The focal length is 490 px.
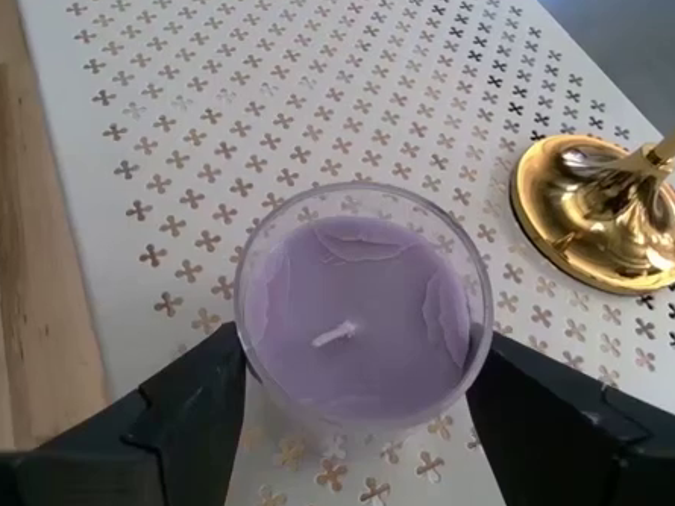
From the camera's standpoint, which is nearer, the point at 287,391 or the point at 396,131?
the point at 287,391

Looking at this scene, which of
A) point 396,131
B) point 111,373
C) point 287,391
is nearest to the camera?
point 287,391

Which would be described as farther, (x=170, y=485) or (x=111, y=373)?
(x=111, y=373)

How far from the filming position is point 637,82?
2027 mm

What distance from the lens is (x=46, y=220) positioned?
0.980 feet

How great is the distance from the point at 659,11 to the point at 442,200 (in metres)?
2.81

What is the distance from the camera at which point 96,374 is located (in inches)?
10.29

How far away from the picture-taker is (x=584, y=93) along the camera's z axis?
21.6 cm

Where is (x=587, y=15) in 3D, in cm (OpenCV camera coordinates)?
(108.6, -103.3, 218.8)

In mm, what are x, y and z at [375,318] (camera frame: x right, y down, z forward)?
(8, 14, 101)

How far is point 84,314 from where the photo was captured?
10.86 inches

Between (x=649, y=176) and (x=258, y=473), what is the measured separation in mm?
149

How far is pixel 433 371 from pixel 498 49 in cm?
17.6

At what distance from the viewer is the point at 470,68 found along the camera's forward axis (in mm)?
209

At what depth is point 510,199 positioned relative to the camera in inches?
6.95

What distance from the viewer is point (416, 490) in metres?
0.12

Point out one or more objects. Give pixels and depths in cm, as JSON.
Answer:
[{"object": "tall brass candle stick holder", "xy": [613, 206], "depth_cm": 16.7}, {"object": "purple candle jar", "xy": [363, 323], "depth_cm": 10.0}]
